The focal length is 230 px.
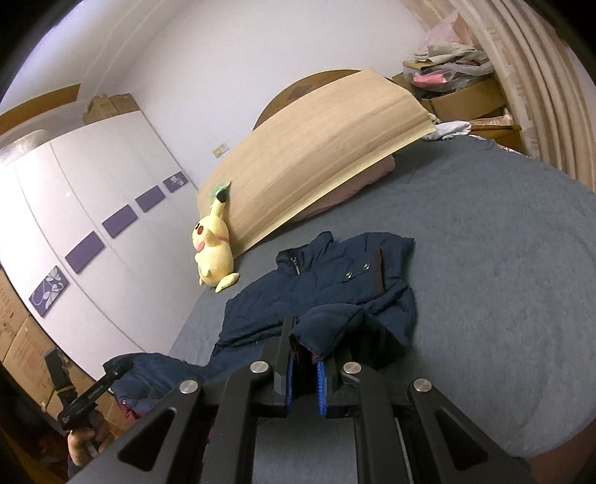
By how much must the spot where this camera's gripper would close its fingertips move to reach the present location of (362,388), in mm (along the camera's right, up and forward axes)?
(20, -6, -64)

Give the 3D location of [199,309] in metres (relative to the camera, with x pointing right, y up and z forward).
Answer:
(-0.406, -0.197, 0.846)

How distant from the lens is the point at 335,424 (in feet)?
0.847

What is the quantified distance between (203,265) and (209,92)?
5.975 feet

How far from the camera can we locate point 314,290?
0.459m

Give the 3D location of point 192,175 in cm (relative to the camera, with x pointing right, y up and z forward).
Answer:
(-115.2, 91.7, 214.9)

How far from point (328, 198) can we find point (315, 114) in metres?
0.355

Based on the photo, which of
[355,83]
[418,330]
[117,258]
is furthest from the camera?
[117,258]

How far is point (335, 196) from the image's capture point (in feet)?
2.851

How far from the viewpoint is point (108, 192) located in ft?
4.155

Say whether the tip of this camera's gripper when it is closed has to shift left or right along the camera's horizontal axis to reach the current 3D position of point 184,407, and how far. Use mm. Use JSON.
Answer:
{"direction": "left", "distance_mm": 37}

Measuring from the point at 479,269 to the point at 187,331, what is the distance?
0.881m

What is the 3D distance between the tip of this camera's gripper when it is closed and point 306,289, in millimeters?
347

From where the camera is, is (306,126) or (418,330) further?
(306,126)

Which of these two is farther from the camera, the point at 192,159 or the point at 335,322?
the point at 192,159

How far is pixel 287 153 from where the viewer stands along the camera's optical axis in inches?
31.87

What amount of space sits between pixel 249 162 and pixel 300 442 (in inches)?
39.44

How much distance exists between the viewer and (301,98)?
86.7 centimetres

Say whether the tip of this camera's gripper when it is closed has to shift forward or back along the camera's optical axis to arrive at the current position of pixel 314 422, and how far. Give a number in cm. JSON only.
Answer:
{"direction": "forward", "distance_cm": 14.7}

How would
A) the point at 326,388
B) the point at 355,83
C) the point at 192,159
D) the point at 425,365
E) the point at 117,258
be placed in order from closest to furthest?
the point at 326,388
the point at 425,365
the point at 355,83
the point at 117,258
the point at 192,159

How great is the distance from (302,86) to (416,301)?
1.878 metres

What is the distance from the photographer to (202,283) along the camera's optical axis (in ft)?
3.041

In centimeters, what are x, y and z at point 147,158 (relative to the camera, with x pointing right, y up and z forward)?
(-147.7, 99.1, 169.1)

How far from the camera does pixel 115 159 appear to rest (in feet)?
4.437

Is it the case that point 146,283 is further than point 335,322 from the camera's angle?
Yes

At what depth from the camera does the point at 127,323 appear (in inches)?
46.91

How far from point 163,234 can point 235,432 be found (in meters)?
2.039
